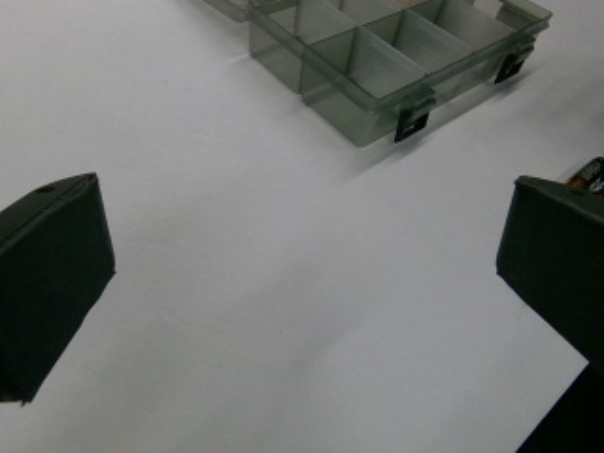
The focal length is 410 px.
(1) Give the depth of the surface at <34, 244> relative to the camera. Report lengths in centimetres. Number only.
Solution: 6.5
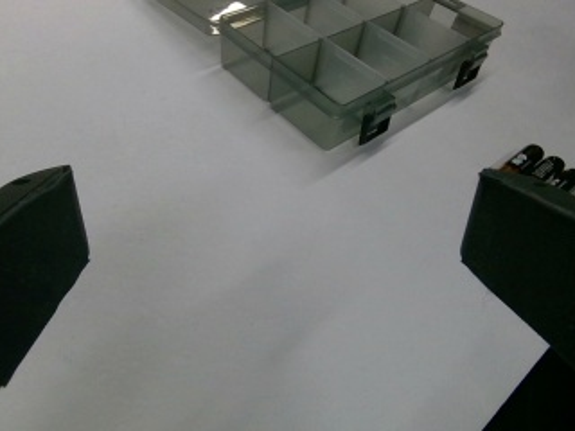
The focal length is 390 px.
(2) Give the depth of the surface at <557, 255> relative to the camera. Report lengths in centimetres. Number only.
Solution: 7.2
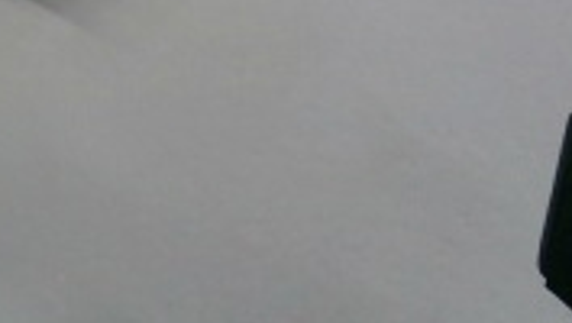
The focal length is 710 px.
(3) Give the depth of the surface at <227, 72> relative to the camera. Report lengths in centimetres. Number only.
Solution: 22.4
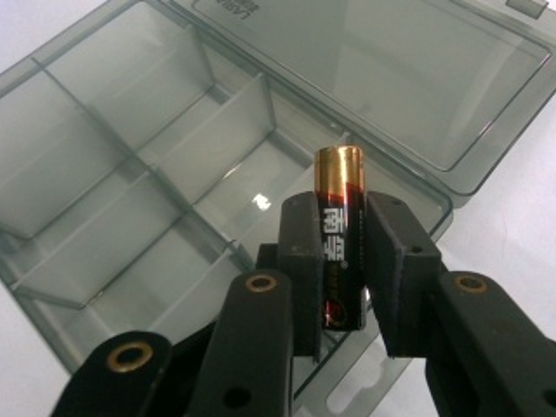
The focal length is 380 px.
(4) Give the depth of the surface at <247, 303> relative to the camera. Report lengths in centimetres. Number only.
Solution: 6.6
